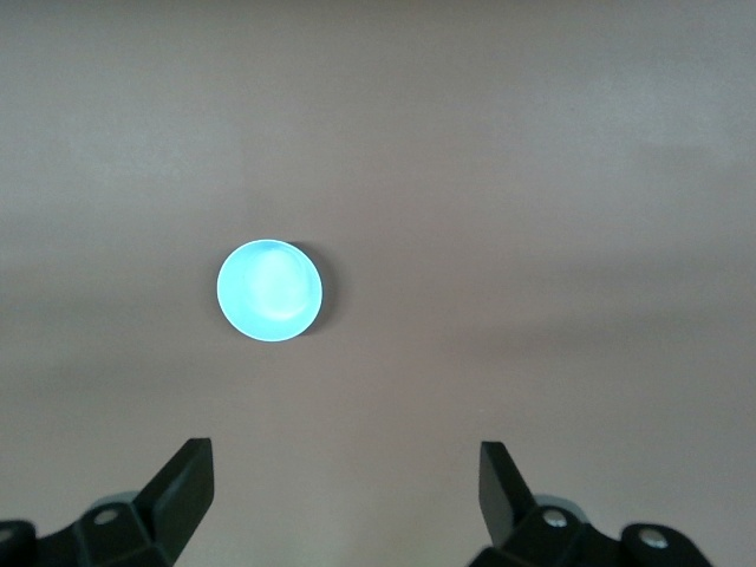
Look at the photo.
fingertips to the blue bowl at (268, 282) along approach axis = 402 millimeters
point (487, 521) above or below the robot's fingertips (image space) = below
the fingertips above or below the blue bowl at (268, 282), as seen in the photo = below
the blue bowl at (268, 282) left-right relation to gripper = left
